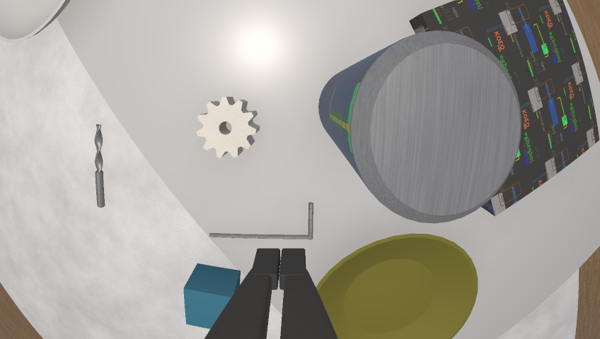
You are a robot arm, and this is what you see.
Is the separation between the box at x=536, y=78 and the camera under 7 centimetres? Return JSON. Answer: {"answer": false}
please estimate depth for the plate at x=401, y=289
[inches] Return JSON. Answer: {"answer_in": 9.1}
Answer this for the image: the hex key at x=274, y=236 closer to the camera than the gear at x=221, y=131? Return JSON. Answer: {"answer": false}
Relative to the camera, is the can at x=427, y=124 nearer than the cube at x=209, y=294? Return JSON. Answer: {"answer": true}
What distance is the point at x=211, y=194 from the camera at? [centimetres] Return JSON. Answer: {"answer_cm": 21.6}
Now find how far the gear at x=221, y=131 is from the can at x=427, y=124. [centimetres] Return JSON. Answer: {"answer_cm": 14.3}
